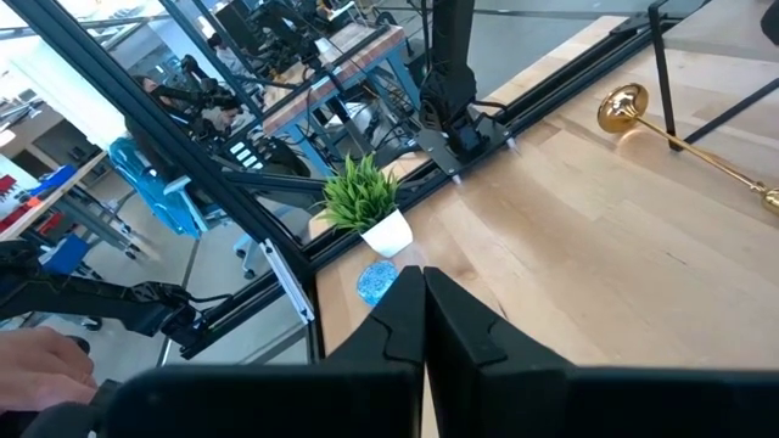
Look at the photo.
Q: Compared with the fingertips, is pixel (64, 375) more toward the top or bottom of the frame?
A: Bottom
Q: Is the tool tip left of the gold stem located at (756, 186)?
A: Yep
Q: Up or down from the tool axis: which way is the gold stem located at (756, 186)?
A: Down
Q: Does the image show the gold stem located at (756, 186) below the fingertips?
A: Nope
